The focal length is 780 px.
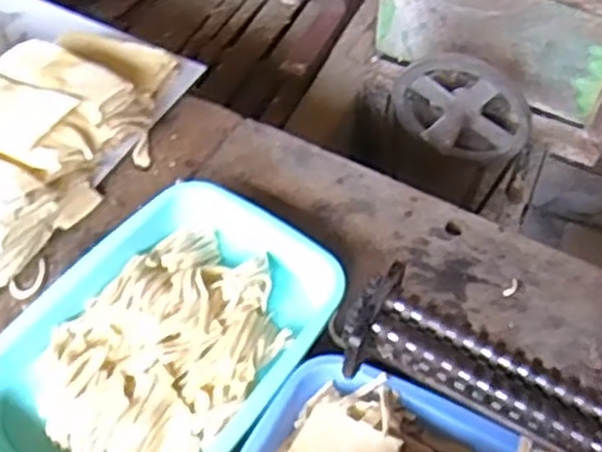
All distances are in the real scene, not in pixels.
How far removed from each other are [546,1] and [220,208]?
20.79 inches

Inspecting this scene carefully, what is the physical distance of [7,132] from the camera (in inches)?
30.97

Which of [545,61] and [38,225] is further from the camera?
[545,61]

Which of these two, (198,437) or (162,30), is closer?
(198,437)

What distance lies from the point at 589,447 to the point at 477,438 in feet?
0.731

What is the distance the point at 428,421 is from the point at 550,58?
61.7 centimetres

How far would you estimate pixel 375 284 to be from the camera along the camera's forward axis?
0.492 metres

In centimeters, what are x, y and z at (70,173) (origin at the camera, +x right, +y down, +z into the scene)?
(-23.2, -5.5, 81.6)

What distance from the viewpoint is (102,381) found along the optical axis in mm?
714

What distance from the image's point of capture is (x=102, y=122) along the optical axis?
0.801 m

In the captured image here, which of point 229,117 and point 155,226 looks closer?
point 155,226

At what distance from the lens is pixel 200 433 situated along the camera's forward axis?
0.694 metres

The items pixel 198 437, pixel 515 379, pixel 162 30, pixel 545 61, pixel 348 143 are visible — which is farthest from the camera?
pixel 162 30

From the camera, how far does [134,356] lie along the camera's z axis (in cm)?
72.4

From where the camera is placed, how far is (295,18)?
1.556 m

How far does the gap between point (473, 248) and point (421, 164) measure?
40.0 cm

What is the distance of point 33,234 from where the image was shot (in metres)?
0.791

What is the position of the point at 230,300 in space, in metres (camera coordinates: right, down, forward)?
(-0.066, 0.070, 0.759)

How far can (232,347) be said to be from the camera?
0.717 meters

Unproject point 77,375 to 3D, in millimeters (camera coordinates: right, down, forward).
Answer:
(-193, 129, 714)

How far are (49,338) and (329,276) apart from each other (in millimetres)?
258

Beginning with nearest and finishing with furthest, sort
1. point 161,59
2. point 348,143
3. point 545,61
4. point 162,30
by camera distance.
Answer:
point 161,59 < point 545,61 < point 348,143 < point 162,30

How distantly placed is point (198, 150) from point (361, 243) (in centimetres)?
21.9
